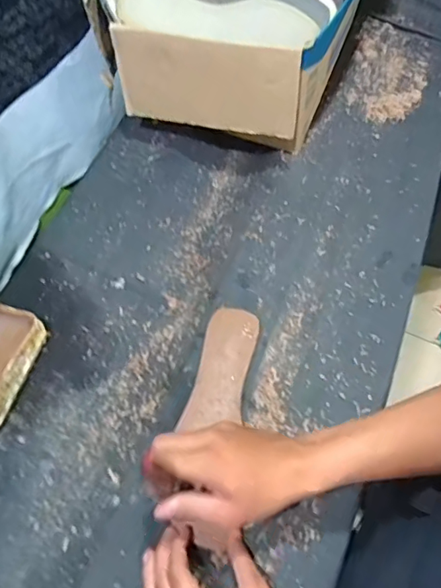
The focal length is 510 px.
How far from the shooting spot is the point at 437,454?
1.292 feet

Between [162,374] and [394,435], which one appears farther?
[162,374]

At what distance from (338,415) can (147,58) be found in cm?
46.7

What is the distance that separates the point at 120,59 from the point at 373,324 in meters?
0.440

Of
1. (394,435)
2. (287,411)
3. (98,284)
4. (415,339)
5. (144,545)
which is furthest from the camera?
(415,339)

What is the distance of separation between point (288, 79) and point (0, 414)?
0.487 m

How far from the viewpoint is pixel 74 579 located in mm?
513

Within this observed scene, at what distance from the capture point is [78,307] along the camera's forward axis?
0.625m

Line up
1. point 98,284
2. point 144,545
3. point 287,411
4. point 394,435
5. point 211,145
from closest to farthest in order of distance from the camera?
point 394,435 < point 144,545 < point 287,411 < point 98,284 < point 211,145

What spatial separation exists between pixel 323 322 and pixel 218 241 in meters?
0.178

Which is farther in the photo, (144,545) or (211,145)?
(211,145)

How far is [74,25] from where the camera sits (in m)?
0.828

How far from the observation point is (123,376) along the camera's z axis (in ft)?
1.996

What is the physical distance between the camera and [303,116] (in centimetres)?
66.1

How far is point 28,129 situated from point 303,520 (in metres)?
0.751

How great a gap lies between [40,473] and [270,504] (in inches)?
10.82

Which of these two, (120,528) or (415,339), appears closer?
(120,528)

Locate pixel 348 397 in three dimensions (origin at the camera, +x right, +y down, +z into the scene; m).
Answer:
(0.142, 0.114, 0.559)

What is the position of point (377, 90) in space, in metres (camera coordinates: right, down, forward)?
(0.244, -0.317, 0.759)

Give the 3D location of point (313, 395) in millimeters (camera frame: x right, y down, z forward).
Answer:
(104, 112, 566)

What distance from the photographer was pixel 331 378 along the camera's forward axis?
571mm

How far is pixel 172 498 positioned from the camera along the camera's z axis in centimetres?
44.9

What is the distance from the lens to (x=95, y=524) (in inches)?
20.97
